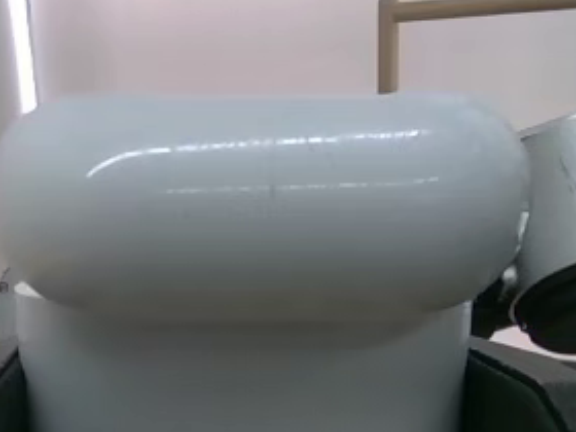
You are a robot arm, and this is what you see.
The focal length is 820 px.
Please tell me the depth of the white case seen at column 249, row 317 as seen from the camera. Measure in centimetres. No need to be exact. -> 8 centimetres
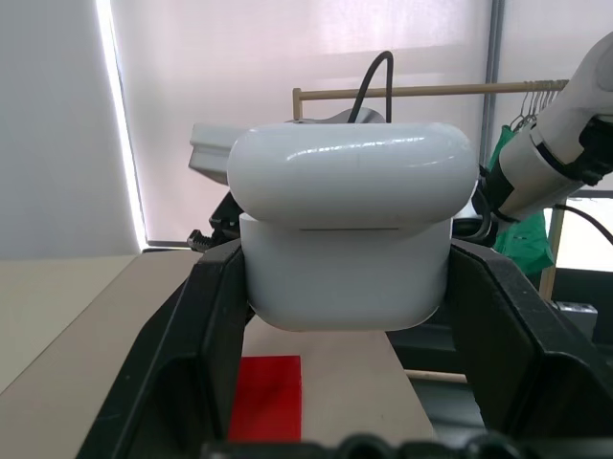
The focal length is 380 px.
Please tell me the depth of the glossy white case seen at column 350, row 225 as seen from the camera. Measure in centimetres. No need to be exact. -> 8 centimetres
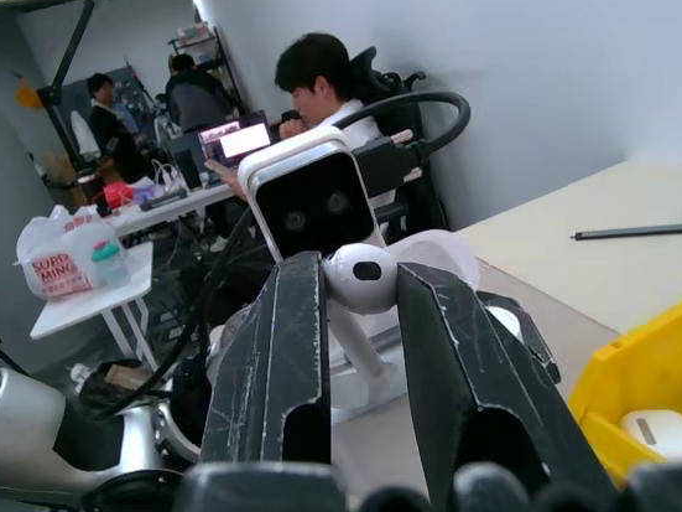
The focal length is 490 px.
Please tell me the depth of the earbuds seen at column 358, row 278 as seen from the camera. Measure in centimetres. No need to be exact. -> 10 centimetres
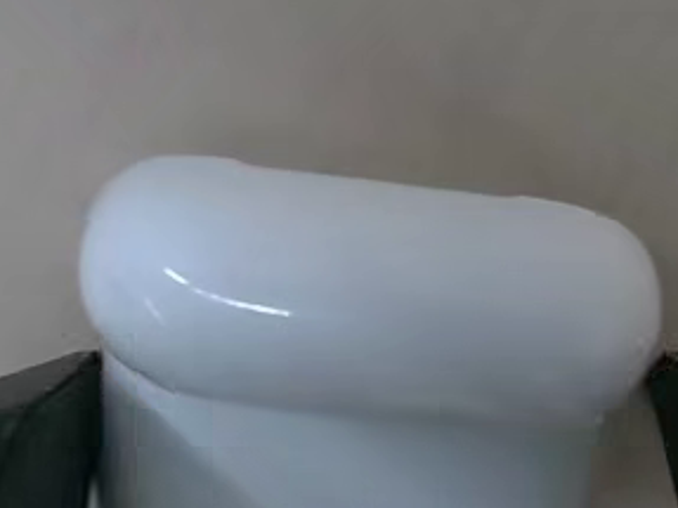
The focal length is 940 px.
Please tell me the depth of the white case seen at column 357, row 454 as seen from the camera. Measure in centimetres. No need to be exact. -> 9 centimetres
